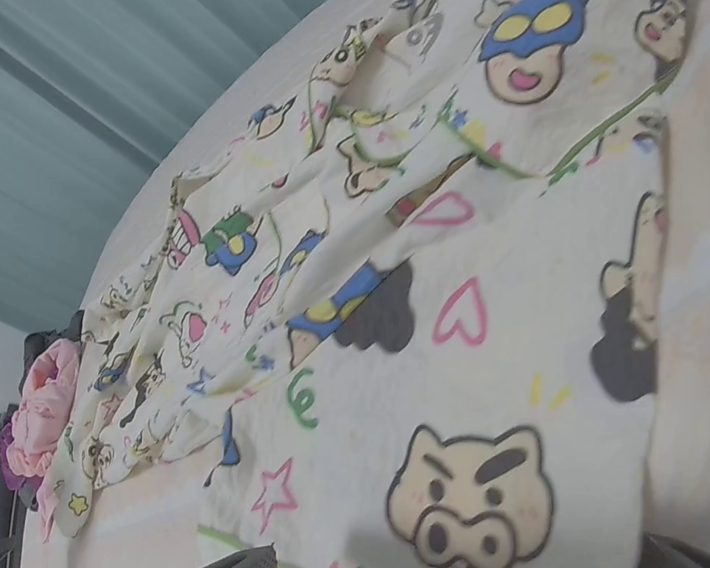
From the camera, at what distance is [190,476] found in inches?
7.31

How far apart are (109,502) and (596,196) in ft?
1.262

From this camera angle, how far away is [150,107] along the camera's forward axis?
1.444 m

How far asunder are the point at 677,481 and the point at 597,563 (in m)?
0.026

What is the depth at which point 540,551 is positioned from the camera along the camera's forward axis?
6.6 centimetres

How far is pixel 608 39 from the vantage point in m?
0.115

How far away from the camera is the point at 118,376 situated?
330 millimetres

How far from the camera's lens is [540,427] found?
8.1 cm

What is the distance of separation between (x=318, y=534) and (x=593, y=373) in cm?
9.6

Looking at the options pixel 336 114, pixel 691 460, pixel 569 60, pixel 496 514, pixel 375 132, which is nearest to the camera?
pixel 691 460

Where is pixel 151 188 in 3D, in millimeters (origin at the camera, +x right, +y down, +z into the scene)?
(-600, -291, 1104)

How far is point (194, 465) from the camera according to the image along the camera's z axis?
186mm

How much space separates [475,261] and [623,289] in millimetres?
48

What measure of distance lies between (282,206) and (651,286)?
18.8 cm

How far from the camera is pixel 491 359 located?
0.100 metres

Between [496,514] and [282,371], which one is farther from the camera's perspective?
[282,371]

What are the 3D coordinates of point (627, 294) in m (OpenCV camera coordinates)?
(0.070, 0.000, 0.083)

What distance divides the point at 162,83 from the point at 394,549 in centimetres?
172.6

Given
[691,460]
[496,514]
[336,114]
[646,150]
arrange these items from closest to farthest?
[691,460]
[496,514]
[646,150]
[336,114]

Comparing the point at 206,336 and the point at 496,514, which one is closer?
the point at 496,514

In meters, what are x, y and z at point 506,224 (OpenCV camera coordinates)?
(0.049, -0.021, 0.122)

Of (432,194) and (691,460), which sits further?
(432,194)

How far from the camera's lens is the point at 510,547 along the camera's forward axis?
0.071m
